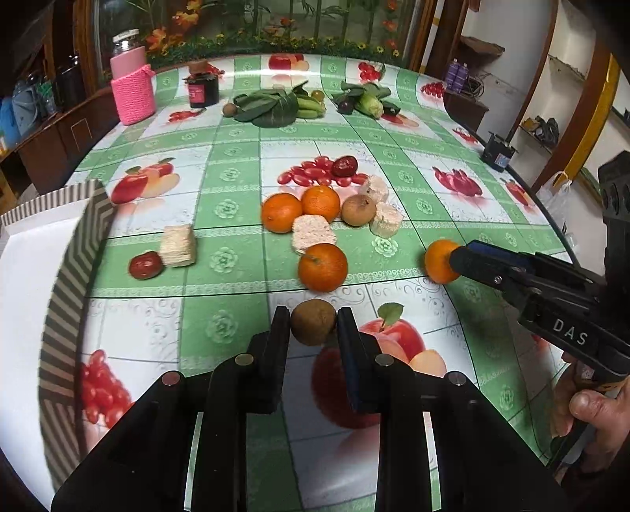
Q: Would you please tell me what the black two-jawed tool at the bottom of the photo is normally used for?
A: Gripping and picking up objects
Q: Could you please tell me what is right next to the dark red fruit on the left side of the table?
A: A pale, cream-coloured block is right next to the dark red fruit.
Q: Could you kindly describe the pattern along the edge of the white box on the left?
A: Dark and light stripes
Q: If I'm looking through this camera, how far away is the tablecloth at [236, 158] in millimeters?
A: Around 241 millimeters.
